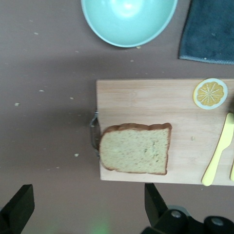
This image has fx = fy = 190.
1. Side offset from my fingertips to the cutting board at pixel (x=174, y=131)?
right by 15.8 cm
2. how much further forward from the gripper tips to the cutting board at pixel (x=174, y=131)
around 21.4 cm
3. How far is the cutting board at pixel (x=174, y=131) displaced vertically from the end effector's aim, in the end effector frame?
up by 0.7 cm
